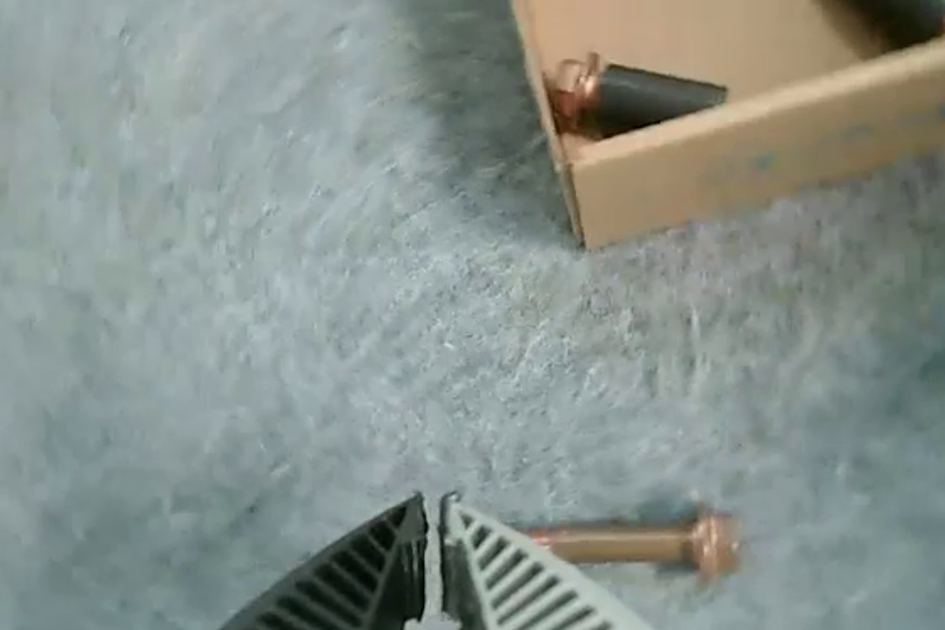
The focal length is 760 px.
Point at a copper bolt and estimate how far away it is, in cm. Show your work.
Pixel: (624, 541)
Opposite edges: (547, 525), (738, 544)
Size in the image = sqrt((738 - 547)^2 + (544 - 525)^2) = 192 px
Actual size: about 5.0 cm
Distance = focal length * actual size / size in the image = 760 * 5.0 / 192 = 19.8 cm
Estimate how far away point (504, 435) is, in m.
0.219
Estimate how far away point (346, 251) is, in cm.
24.2
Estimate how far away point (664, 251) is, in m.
0.217
